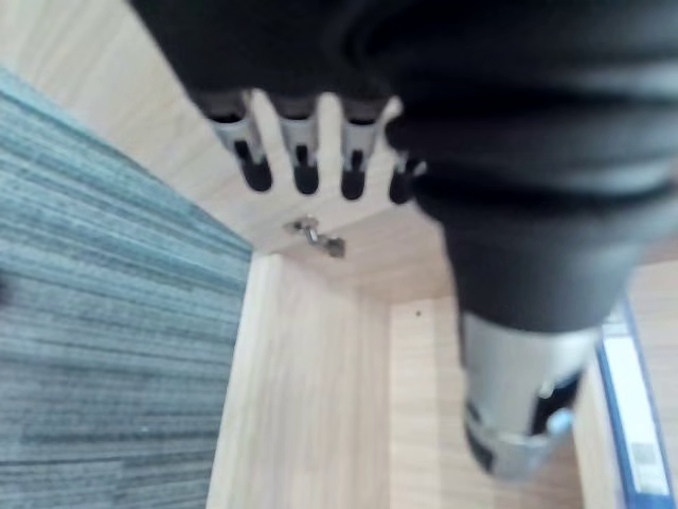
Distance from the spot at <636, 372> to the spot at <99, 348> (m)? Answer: 0.575 metres
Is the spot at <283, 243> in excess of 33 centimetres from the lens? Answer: yes
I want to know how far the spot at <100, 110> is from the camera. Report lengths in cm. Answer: 33.5 centimetres
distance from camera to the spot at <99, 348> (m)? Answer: 0.379 metres
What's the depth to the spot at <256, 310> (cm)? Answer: 50.7 centimetres
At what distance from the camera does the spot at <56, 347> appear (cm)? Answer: 35.0 centimetres
